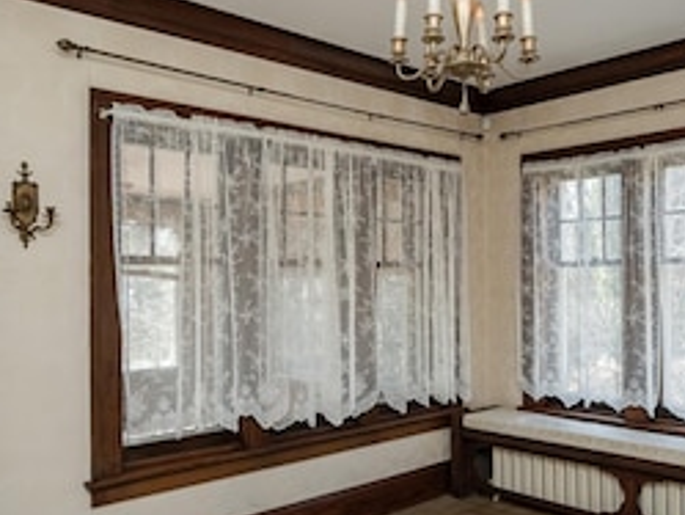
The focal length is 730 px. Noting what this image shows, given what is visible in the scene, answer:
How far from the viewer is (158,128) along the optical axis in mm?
3552

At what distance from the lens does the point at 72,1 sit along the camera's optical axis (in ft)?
11.0

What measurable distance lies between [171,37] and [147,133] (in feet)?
1.77

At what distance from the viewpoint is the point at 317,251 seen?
4.12 meters

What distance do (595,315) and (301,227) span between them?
197 centimetres

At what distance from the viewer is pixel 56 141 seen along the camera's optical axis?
10.8 ft

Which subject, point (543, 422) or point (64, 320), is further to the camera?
point (543, 422)

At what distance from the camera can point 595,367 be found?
15.0 feet

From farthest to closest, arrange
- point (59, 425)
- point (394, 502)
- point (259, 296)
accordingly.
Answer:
point (394, 502) > point (259, 296) > point (59, 425)

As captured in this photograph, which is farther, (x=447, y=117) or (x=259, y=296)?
(x=447, y=117)

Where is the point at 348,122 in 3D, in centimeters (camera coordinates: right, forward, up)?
(5, 443, 81)

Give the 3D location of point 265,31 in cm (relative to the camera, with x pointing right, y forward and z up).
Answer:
(-40, 398, 121)

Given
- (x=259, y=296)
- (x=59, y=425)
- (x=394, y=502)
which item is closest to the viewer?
(x=59, y=425)

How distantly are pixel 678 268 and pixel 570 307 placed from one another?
28.8 inches

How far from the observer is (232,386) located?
3.70m

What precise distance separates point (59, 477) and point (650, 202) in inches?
137

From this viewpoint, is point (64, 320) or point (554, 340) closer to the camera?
point (64, 320)

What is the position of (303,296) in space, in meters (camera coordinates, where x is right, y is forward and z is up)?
(-0.20, 4.04, -0.22)

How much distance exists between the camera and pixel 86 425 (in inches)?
131

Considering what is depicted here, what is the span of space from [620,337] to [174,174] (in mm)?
2812

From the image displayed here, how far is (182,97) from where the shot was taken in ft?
12.1

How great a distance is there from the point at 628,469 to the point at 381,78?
274cm

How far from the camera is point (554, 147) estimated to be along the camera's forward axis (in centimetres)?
484
